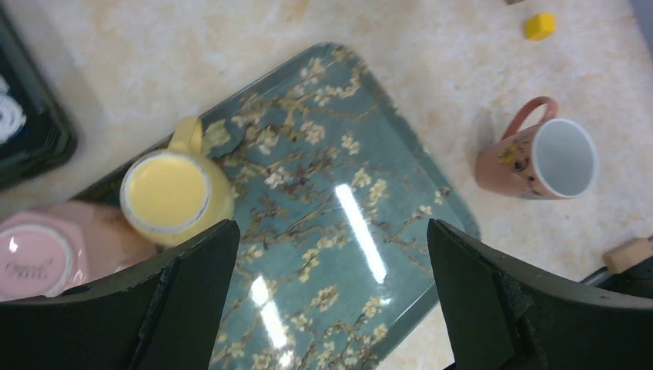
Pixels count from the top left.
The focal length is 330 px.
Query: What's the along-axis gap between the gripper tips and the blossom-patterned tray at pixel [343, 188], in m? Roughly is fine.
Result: 0.15 m
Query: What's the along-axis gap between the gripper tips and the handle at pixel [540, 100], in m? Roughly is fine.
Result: 0.23 m
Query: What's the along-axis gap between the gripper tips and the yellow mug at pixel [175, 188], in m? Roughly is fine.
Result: 0.06 m
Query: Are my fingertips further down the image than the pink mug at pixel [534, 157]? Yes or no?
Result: Yes
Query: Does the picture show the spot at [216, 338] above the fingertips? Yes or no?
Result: No
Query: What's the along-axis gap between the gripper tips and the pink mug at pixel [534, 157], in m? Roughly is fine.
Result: 0.14 m
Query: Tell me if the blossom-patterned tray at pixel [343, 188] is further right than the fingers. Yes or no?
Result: Yes
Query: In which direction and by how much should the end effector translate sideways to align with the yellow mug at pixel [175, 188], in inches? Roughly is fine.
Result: Left: 4 in
